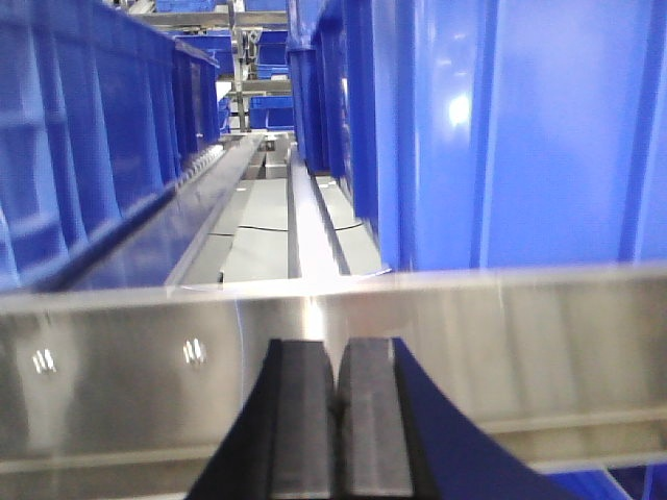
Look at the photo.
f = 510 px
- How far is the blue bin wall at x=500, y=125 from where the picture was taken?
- Roughly 213 mm from the viewpoint.
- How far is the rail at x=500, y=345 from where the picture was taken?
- Roughly 237 mm from the viewpoint.
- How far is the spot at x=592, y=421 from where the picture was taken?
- Roughly 242 mm from the viewpoint.
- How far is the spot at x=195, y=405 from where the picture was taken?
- Roughly 223 mm from the viewpoint.
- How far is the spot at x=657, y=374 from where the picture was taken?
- Roughly 240 mm from the viewpoint.
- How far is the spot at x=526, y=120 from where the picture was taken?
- Roughly 213 mm from the viewpoint.
